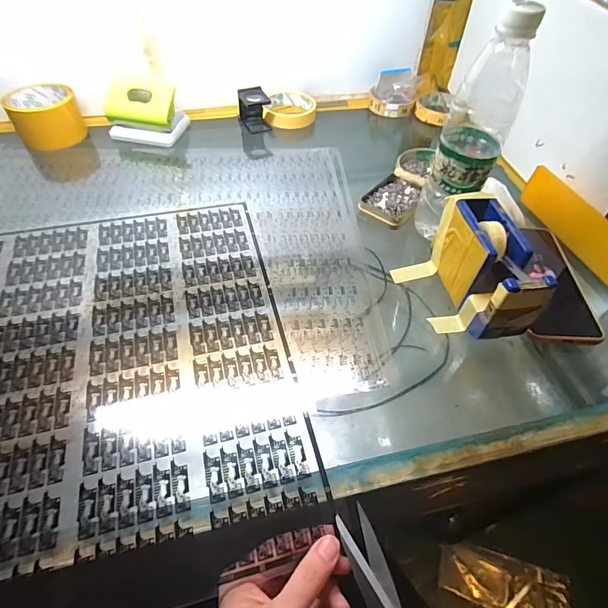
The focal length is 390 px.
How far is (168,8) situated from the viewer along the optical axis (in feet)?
2.411

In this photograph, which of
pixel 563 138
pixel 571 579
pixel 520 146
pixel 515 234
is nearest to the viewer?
pixel 515 234

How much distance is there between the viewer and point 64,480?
0.288 meters

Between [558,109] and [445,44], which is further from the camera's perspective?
[445,44]

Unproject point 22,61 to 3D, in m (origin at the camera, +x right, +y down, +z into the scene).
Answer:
(-0.448, -0.386, 0.641)

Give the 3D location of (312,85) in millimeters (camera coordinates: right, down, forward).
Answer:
(17, -441, 810)

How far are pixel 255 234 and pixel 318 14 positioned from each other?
535mm

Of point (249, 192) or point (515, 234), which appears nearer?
point (515, 234)

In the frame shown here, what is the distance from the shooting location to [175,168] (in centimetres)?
56.2

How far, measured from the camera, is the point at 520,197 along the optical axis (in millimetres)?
541

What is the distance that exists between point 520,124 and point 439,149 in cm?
25.7

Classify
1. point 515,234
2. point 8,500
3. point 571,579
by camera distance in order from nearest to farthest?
point 8,500
point 515,234
point 571,579

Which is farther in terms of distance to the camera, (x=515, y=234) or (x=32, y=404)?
(x=515, y=234)

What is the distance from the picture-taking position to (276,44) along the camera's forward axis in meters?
0.774

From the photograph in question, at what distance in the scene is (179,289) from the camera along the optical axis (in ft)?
1.349

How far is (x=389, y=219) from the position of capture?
479 mm

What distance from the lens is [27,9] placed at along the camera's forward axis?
635mm

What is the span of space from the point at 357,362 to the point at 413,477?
0.347ft

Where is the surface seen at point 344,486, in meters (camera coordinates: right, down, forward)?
(0.031, 0.140, 0.296)

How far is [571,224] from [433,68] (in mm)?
438

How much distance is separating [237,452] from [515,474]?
40.36 inches

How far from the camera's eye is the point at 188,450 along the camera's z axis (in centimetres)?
30.4

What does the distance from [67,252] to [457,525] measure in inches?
41.64
